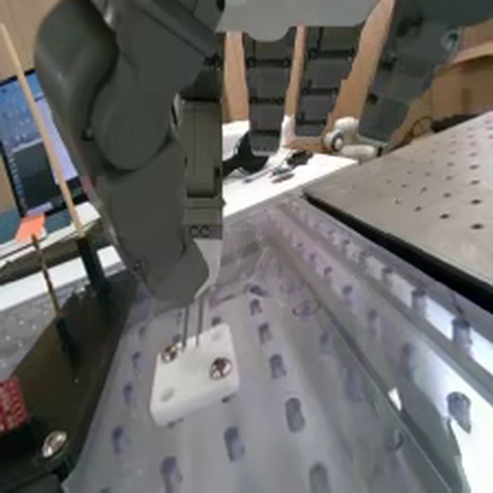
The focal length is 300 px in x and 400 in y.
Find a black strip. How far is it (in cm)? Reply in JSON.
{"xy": [478, 291], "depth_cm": 14.6}
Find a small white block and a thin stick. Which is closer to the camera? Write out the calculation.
Small white block: pixel (183, 386), depth ≈ 13.5 cm
Thin stick: pixel (73, 218), depth ≈ 25.9 cm
Depths: 13.5 < 25.9
Answer: small white block
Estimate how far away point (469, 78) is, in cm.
245.0
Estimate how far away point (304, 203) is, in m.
0.319
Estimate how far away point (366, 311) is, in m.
0.150
